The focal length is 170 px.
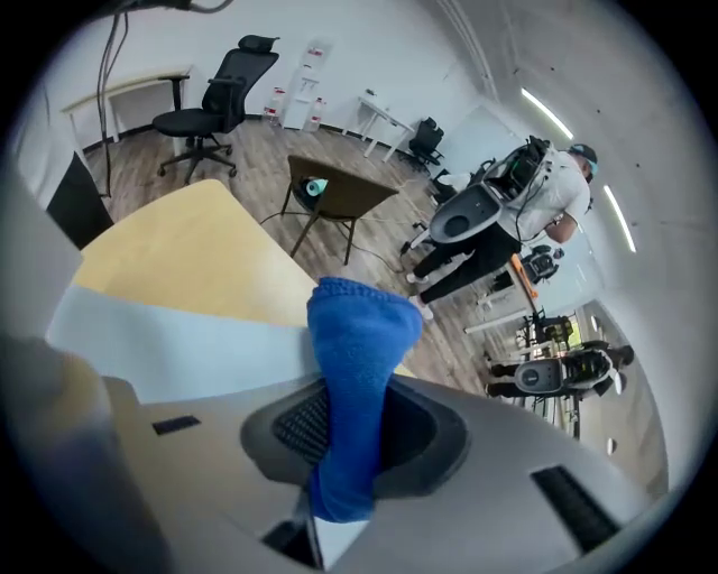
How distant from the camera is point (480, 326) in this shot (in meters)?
1.518

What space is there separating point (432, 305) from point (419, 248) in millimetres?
714

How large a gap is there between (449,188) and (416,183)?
66.2 centimetres

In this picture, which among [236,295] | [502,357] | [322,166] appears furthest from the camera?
[502,357]

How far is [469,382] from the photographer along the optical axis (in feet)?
4.566

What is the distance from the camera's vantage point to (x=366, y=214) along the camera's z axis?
165.4cm

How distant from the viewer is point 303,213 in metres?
1.248

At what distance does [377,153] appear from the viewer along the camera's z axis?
9.050 ft

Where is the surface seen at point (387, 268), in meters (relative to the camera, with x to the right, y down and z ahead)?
(0.226, -0.176, 1.474)

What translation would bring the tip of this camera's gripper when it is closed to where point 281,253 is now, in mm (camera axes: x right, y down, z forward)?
(-100, -99, 103)

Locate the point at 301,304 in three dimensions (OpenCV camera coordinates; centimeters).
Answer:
(-7.4, 1.9, 19.9)

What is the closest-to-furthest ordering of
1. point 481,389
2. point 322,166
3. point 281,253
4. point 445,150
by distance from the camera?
point 281,253
point 322,166
point 481,389
point 445,150

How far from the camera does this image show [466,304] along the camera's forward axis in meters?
1.944

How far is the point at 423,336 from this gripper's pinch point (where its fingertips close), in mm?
1365

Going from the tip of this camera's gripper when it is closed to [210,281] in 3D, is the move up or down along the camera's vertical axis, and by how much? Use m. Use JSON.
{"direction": "up", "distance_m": 0.060}

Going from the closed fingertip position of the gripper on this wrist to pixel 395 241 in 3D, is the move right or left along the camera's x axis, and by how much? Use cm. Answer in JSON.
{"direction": "right", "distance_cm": 35.5}

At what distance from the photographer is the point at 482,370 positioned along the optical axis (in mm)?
1596

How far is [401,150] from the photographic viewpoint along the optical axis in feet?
11.227

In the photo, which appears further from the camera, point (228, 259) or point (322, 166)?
point (322, 166)

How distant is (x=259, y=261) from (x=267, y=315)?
7.0cm

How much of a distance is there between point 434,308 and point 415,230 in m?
1.056

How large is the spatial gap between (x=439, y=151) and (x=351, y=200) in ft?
16.078

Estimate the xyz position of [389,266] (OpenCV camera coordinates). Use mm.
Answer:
(251, -200, 1499)

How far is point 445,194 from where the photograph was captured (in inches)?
111.98

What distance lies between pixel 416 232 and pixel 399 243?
478 mm

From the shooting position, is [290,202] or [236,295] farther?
[290,202]
